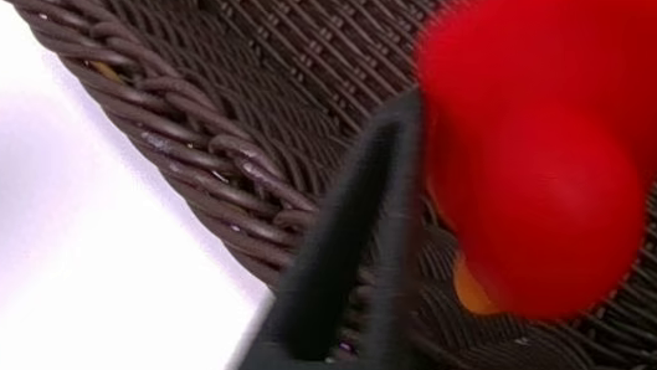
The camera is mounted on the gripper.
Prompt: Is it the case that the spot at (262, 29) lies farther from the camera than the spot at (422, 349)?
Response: yes

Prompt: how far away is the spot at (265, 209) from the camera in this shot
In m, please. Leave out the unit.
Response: 0.151

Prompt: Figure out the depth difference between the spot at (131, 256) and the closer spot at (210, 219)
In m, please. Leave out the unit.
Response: 0.121

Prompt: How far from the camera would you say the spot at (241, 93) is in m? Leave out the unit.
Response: 0.204

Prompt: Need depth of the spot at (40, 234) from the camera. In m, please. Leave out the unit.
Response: 0.288

